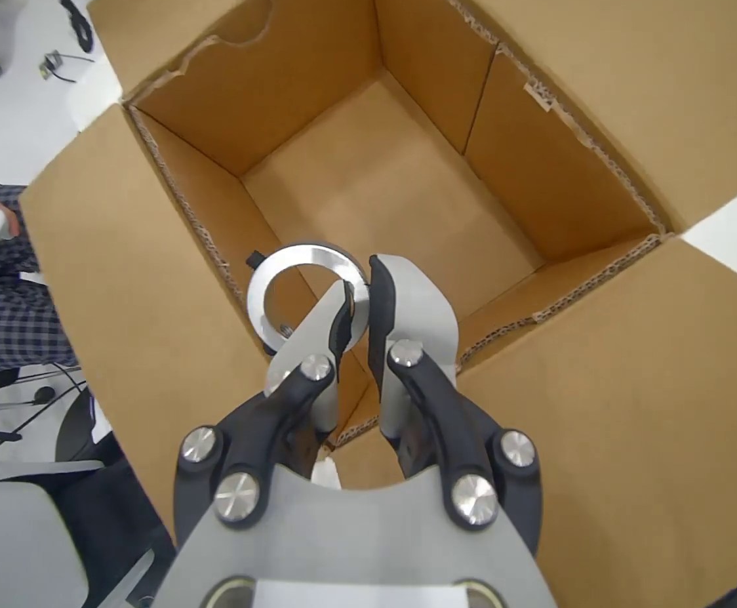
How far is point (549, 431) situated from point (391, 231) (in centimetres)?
24.3

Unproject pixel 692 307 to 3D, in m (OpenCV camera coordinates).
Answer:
(0.157, 0.002, 0.140)

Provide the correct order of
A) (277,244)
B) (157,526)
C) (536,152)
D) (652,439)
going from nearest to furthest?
(652,439), (536,152), (277,244), (157,526)

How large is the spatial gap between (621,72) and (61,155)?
0.391 metres

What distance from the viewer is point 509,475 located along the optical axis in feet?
0.218

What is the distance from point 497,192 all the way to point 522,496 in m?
0.308

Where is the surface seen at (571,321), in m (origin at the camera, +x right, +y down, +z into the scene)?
(0.109, 0.010, 0.166)

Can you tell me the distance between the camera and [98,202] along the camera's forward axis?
21.5 cm

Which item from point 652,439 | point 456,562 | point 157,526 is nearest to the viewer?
point 456,562

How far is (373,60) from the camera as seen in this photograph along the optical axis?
1.047 feet

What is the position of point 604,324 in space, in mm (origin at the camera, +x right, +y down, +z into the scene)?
(122, 11, 157)

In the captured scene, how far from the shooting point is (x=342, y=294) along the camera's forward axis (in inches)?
4.82

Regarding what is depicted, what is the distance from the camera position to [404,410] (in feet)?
0.289

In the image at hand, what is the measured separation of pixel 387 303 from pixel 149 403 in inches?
7.33

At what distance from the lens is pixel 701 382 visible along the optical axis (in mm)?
126

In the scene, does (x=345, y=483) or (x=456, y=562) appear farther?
(x=345, y=483)

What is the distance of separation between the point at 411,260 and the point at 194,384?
0.228 metres

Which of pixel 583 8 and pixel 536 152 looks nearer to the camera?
pixel 583 8

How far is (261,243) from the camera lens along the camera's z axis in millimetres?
300

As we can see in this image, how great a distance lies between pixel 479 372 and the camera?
176 mm

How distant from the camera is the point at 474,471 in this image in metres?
0.063

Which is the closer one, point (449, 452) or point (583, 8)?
point (449, 452)

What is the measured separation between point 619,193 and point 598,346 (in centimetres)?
9.2
